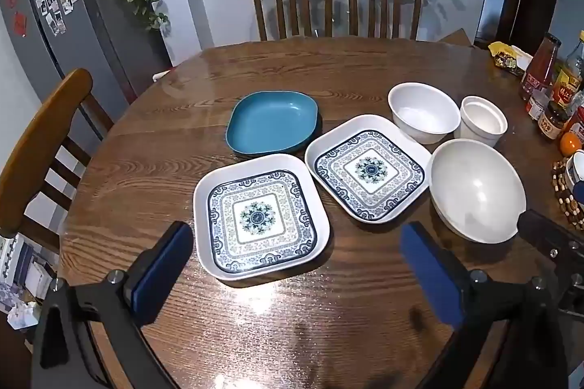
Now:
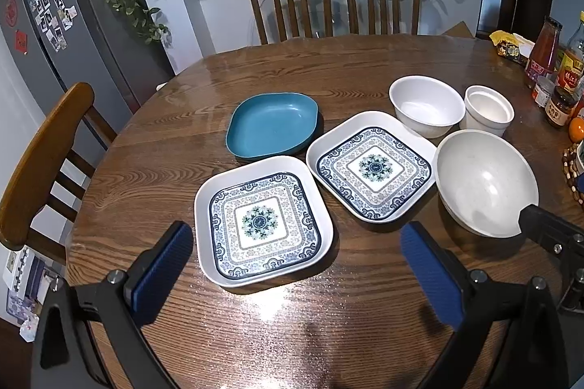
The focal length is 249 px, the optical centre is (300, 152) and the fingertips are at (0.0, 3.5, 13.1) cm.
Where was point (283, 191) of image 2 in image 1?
[281, 188]
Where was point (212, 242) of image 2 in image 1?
[210, 235]
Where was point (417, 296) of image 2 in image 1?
[409, 295]
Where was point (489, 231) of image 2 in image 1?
[477, 236]
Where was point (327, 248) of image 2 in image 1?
[323, 246]
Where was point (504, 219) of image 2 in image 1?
[492, 226]
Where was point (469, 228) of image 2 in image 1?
[458, 233]
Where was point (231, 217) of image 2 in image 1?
[230, 212]
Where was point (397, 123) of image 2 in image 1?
[394, 127]
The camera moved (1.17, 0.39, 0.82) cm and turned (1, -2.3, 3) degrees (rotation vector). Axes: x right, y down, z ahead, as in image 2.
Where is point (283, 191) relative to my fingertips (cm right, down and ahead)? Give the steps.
Match in image 1: (281, 188)
Lens distortion: small
With the camera's turn undone = (281, 188) rotated by (-1, 2.3, -3) degrees = (293, 193)
Parallax in x = 293 - 283 = 10 px
Pixels from centre = 293 - 300 = -7 px
Depth = (focal length * move right - pixels from centre * move ahead) / parallax = (249 * 1.17 - (-7) * 0.82) / 10 = (291.33 - (-5.74)) / 10 = 297.07 / 10 = 29.7 cm
Right of the camera = (x - centre x) * depth / focal length = (283 - 300) * 29.7 / 249 = -2.0 cm
Down from the camera = (y - centre y) * depth / focal length = (191 - 152) * 29.7 / 249 = 4.7 cm
From the fingertips = (right, down, depth) - fingertips = (-2.0, 4.7, 29.7) - (0.0, 3.5, 13.1) = (-2.0, 1.2, 16.6) cm
If I closed now, would that point be between the fingertips? no
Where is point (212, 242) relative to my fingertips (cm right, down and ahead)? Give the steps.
Match in image 1: (210, 235)
Lens distortion: large, but it has little effect on this depth
With the camera's turn undone = (210, 235) rotated by (-1, 2.3, -3) degrees = (225, 243)
Parallax in x = 225 - 212 = 13 px
Pixels from centre = 225 - 300 = -75 px
Depth = (focal length * move right - pixels from centre * move ahead) / parallax = (249 * 1.17 - (-75) * 0.82) / 13 = (291.33 - (-61.5)) / 13 = 352.83 / 13 = 27.1 cm
Right of the camera: about -10.5 cm
Down from the camera: about 10.8 cm
From the fingertips = (right, down, depth) - fingertips = (-10.5, 10.8, 27.1) - (0.0, 3.5, 13.1) = (-10.5, 7.3, 14.0) cm
If I closed now, would that point be between the fingertips? no
